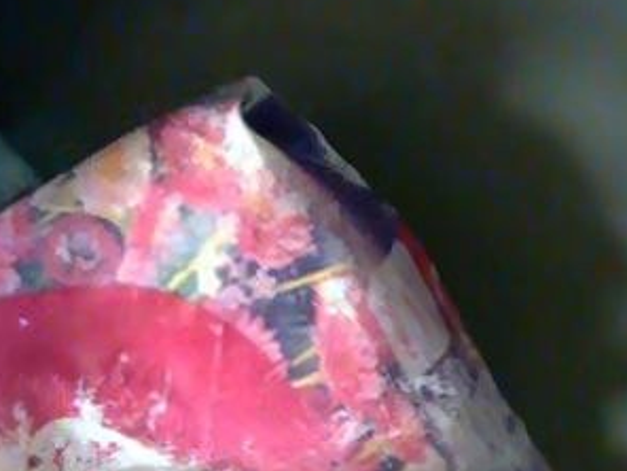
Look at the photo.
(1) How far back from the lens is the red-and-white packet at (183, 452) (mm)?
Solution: 100 millimeters.
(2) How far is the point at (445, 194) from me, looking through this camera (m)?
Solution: 0.138 meters.
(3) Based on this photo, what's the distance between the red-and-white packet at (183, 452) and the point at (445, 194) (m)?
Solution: 0.072 meters.
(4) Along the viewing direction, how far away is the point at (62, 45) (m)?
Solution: 0.145 meters.
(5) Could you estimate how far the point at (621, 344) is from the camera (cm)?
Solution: 13.9 centimeters.
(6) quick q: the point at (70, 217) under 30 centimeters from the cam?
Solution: Yes.
